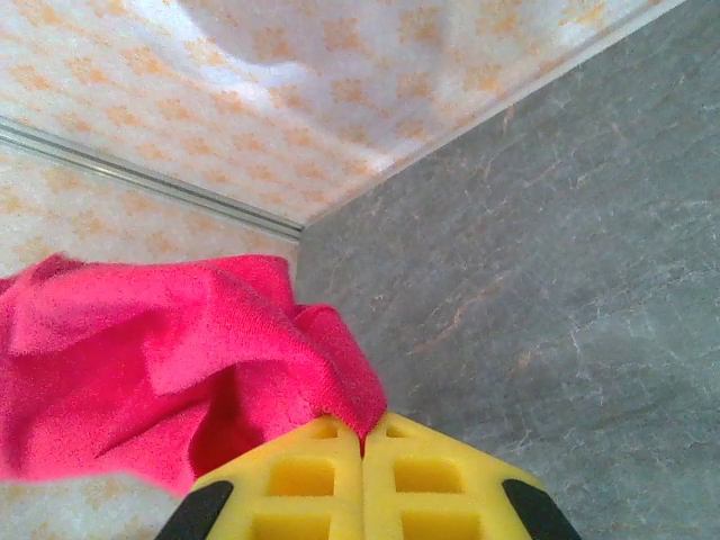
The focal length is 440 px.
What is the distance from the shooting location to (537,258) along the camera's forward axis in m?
0.497

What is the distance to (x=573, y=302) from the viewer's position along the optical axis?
45.0 cm

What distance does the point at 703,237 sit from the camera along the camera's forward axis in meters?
0.373

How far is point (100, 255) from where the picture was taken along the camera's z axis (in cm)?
77.5

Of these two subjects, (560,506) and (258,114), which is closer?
(560,506)

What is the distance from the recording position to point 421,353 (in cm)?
60.0

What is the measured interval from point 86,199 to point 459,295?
677 millimetres

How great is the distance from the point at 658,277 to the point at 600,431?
150mm

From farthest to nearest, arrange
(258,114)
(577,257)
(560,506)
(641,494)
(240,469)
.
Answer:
(258,114) > (577,257) > (560,506) > (641,494) > (240,469)

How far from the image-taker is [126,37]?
56.1cm

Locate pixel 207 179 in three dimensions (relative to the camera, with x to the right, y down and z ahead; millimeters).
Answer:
(-311, -172, 866)

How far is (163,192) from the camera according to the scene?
2.822 ft

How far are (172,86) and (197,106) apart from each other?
47 mm

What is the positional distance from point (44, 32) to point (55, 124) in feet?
0.673

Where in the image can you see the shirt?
(146,360)

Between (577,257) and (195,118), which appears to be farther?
(195,118)

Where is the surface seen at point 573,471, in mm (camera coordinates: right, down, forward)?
(194, 192, 406)

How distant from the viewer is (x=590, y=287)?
17.31 inches
